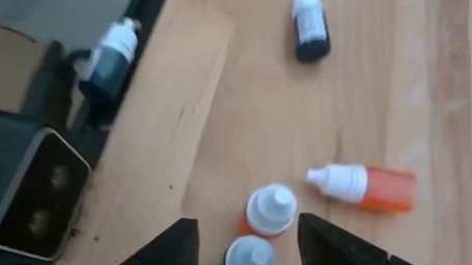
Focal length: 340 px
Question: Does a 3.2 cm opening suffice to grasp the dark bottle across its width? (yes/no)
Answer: Yes.

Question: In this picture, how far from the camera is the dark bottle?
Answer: 16.6 cm from the camera.

